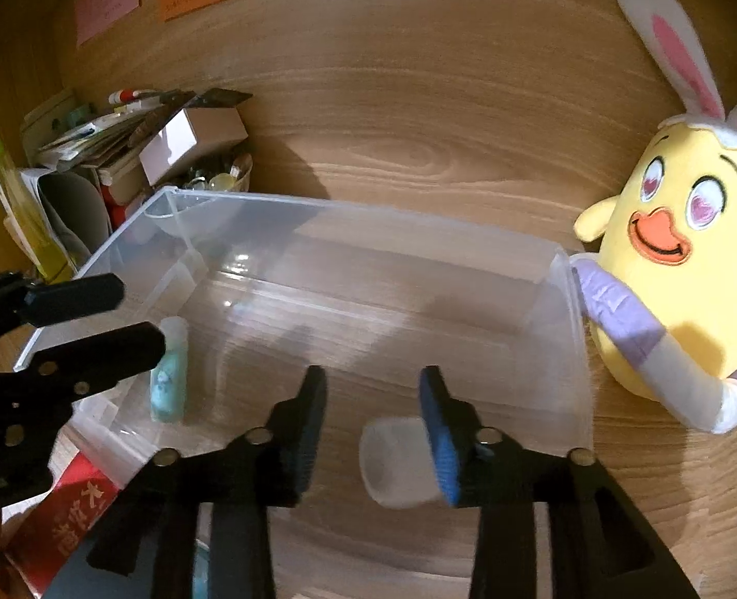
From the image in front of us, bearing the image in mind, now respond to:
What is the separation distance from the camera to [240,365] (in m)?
0.184

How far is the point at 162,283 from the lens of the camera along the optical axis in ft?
0.653

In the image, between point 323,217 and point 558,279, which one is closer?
point 558,279

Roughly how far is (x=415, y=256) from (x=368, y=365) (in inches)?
2.67

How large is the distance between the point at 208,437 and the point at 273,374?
0.056m

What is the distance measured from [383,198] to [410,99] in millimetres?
94

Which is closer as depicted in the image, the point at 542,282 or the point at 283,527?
the point at 283,527

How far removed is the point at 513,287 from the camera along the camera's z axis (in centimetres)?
16.7

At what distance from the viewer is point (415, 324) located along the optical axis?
0.203 m

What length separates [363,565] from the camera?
111 millimetres

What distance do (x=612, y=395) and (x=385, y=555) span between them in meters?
0.170

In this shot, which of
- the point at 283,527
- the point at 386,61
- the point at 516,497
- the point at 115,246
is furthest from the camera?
the point at 386,61

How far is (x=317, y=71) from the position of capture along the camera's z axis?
0.200m

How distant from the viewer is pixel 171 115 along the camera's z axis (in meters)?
0.187

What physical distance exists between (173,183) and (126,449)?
20.9 cm

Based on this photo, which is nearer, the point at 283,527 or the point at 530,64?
the point at 283,527

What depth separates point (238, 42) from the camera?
0.187m

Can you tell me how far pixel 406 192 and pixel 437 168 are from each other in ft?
0.116

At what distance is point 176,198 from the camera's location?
18.5cm

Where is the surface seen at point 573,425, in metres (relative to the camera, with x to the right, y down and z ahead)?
(0.072, 0.044, 0.089)

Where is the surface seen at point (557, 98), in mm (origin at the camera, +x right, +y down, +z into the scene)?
(134, -142, 163)

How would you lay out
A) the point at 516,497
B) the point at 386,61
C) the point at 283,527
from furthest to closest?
the point at 386,61
the point at 283,527
the point at 516,497

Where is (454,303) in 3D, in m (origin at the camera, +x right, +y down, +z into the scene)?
(0.052, 0.002, 0.190)
